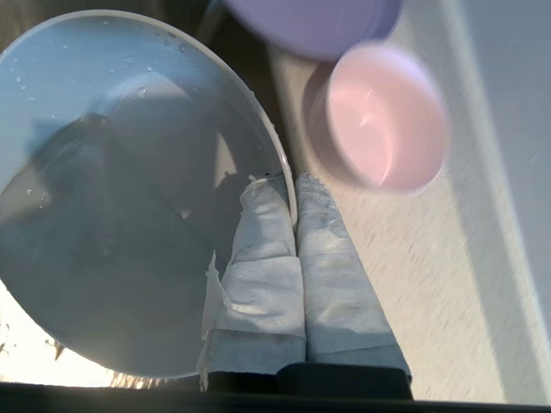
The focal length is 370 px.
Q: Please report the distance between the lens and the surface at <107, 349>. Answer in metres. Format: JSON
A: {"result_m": 0.153}
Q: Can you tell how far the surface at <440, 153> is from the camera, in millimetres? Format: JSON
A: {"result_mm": 300}
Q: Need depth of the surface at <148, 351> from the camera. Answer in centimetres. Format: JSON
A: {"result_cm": 15.7}
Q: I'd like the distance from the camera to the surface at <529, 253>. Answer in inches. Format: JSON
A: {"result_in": 15.0}
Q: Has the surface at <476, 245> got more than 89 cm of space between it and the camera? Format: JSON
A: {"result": false}
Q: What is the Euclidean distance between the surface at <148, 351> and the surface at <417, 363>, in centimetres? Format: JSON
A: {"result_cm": 25.2}
